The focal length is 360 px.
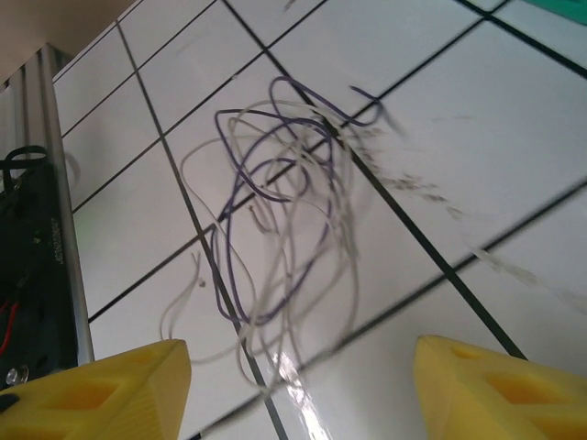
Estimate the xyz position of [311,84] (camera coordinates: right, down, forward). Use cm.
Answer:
(1.1, -8.7, 22.6)

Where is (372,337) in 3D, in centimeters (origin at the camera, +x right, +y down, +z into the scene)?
(3.5, 4.9, 15.7)

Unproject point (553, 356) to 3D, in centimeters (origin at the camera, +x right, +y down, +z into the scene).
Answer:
(9.3, 4.7, 12.8)

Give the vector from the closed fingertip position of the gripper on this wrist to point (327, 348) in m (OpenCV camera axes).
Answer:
(0.014, 0.022, 0.070)

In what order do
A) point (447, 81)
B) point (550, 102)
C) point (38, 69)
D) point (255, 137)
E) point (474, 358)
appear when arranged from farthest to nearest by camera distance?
point (38, 69)
point (255, 137)
point (447, 81)
point (550, 102)
point (474, 358)

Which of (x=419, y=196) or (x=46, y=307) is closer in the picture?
(x=419, y=196)

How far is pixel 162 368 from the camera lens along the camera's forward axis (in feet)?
0.257

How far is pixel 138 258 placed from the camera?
23.7 centimetres

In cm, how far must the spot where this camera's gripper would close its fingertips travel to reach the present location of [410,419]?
7.6

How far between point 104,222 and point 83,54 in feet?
0.767

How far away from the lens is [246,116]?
0.242m

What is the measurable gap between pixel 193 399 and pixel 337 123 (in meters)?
0.167

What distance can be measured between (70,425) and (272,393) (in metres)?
0.122

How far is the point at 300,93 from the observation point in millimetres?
228

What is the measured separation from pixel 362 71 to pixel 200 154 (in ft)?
0.387

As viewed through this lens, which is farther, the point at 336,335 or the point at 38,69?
the point at 38,69

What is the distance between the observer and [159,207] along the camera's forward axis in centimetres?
24.6

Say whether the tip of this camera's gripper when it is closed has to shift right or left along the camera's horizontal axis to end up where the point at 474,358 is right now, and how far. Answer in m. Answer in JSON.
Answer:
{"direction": "right", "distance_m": 0.036}

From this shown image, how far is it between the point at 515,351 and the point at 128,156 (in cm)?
27.9

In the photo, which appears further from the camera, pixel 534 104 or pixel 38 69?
pixel 38 69

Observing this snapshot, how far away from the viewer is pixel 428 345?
0.276 feet

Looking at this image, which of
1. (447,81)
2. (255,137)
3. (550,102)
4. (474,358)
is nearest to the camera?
(474,358)

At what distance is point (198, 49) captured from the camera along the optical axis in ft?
0.971

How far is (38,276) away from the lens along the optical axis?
0.254 meters

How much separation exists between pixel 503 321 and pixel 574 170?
68mm

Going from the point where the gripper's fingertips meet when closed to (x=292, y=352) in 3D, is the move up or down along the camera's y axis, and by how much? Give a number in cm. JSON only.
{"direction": "down", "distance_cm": 2.6}

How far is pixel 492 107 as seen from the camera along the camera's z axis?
171 millimetres
